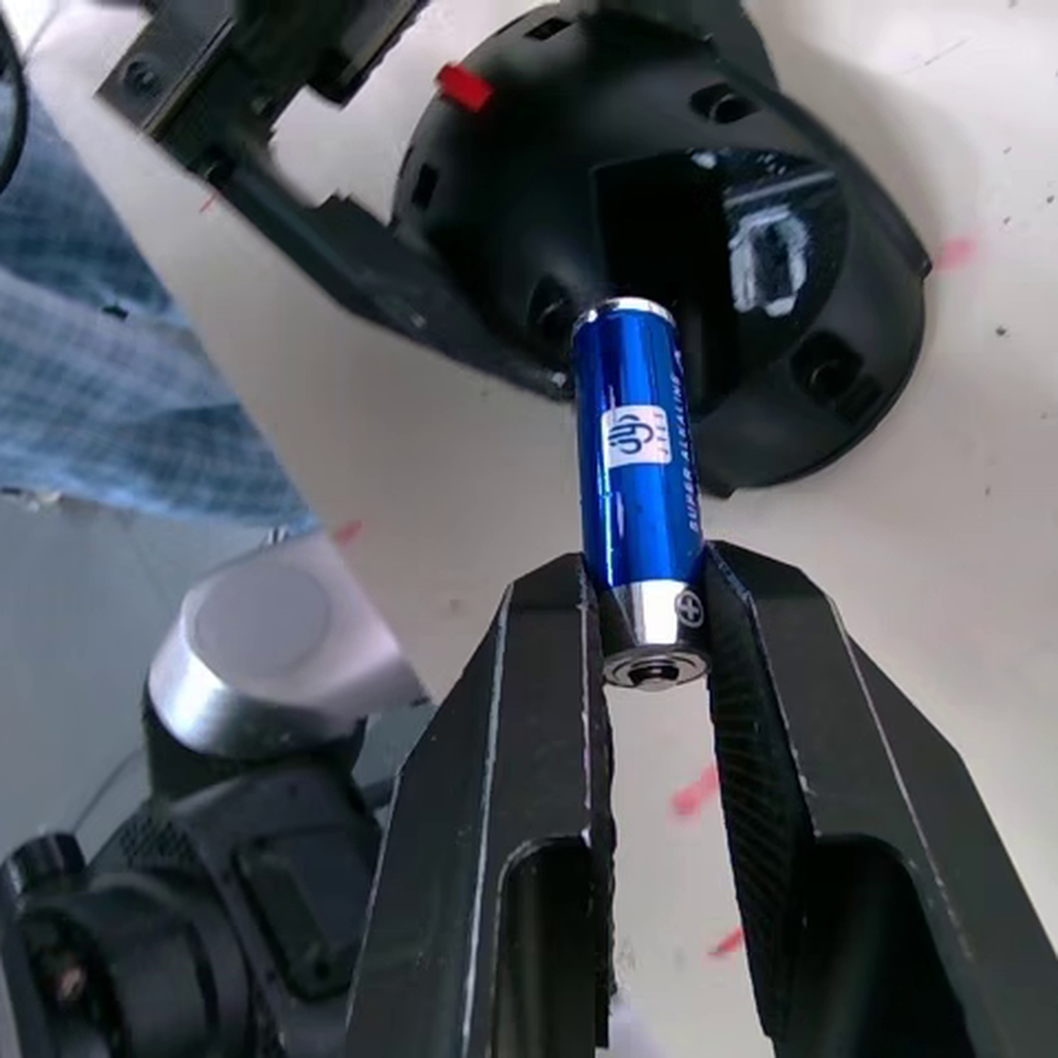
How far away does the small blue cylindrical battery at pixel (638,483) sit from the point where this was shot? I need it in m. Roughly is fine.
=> 0.10 m
